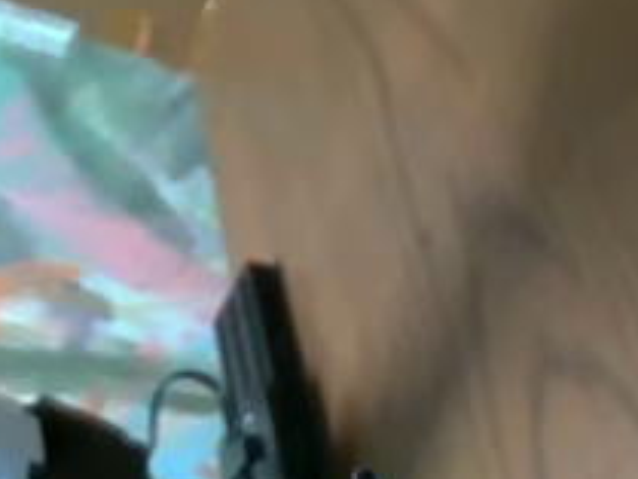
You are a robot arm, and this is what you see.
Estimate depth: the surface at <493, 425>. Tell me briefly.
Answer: Looks like 0.408 metres.
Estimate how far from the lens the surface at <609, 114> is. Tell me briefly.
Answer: Looks like 0.386 metres.
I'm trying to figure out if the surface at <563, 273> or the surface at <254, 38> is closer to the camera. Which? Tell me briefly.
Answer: the surface at <563, 273>
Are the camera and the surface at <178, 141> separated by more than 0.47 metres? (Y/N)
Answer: Y
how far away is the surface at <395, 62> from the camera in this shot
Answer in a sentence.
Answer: The surface at <395, 62> sits about 0.559 metres away.
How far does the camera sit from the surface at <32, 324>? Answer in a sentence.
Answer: The surface at <32, 324> sits about 1.166 metres away.
